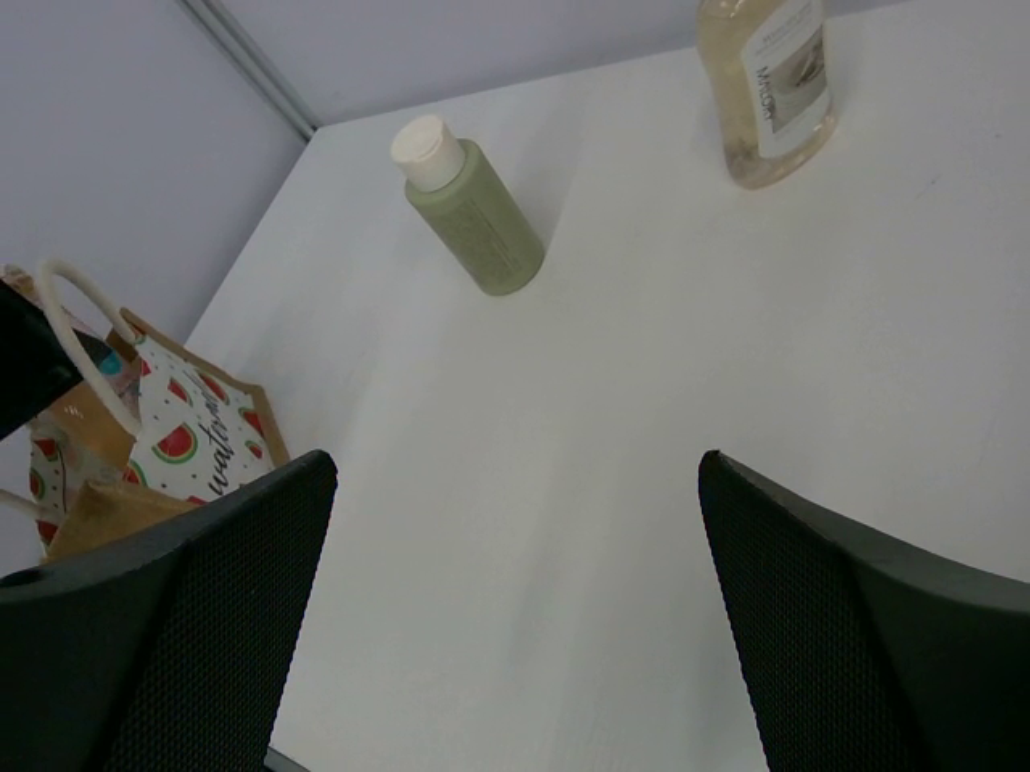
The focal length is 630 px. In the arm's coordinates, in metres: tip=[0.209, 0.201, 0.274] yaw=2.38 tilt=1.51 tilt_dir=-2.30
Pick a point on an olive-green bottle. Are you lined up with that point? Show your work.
Olive-green bottle: pixel (456, 188)
Going straight down, the gripper lands at: (747, 664)
Error right in the picture ≈ -0.120 m
Error up in the picture ≈ 0.319 m
Picture right, in the arm's axes = (cos(yaw), sin(yaw)) = (cos(2.38), sin(2.38)) = (-0.724, 0.690)
Picture up, in the arm's axes = (-sin(yaw), cos(yaw)) = (-0.690, -0.724)
Move = error right * picture right + error up * picture up = -0.120 * (-0.724, 0.690) + 0.319 * (-0.690, -0.724) = (-0.133, -0.314) m
New position = tip + move = (0.209, 0.201) + (-0.133, -0.314) = (0.076, -0.113) m
Distance to move = sqrt((-0.133)^2 + (-0.314)^2) = 0.341 m
Lined up (within 0.02 m)? 0.341 >= 0.02, so no
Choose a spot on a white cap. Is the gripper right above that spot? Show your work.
White cap: pixel (427, 151)
Going straight down, the gripper lands at: (747, 664)
Error right in the picture ≈ -0.125 m
Error up in the picture ≈ 0.326 m
Picture right, in the arm's axes = (cos(yaw), sin(yaw)) = (cos(2.38), sin(2.38)) = (-0.724, 0.690)
Picture up, in the arm's axes = (-sin(yaw), cos(yaw)) = (-0.690, -0.724)
Move = error right * picture right + error up * picture up = -0.125 * (-0.724, 0.690) + 0.326 * (-0.690, -0.724) = (-0.134, -0.322) m
New position = tip + move = (0.209, 0.201) + (-0.134, -0.322) = (0.075, -0.121) m
Distance to move = sqrt((-0.134)^2 + (-0.322)^2) = 0.349 m
Lined up (within 0.02 m)? 0.349 >= 0.02, so no
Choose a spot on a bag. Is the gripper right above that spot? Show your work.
Bag: pixel (155, 418)
Going straight down, the gripper lands at: (747, 664)
Error right in the picture ≈ -0.347 m
Error up in the picture ≈ 0.167 m
Picture right, in the arm's axes = (cos(yaw), sin(yaw)) = (cos(2.38), sin(2.38)) = (-0.724, 0.690)
Picture up, in the arm's axes = (-sin(yaw), cos(yaw)) = (-0.690, -0.724)
Move = error right * picture right + error up * picture up = -0.347 * (-0.724, 0.690) + 0.167 * (-0.690, -0.724) = (0.136, -0.360) m
New position = tip + move = (0.209, 0.201) + (0.136, -0.360) = (0.345, -0.159) m
Distance to move = sqrt(0.136^2 + (-0.360)^2) = 0.385 m
Lined up (within 0.02 m)? 0.385 >= 0.02, so no
